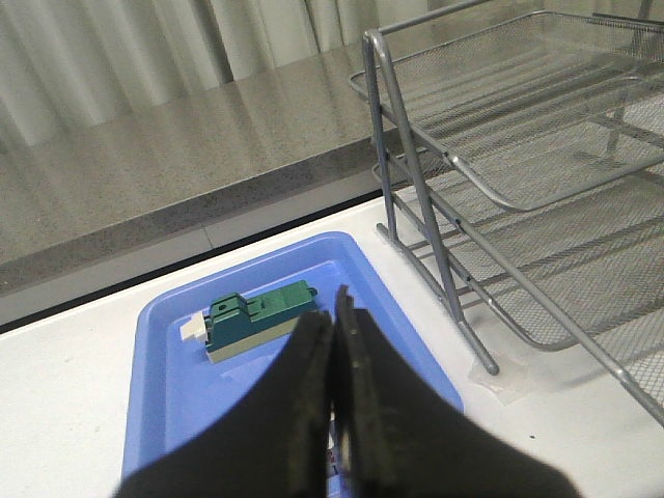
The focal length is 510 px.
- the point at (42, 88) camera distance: 1.166 m
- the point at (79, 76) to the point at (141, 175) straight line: 0.501 m
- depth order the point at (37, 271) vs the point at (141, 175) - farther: The point at (141, 175)
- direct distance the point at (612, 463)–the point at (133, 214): 0.581 m
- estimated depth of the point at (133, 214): 0.669 m
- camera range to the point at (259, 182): 0.682 m
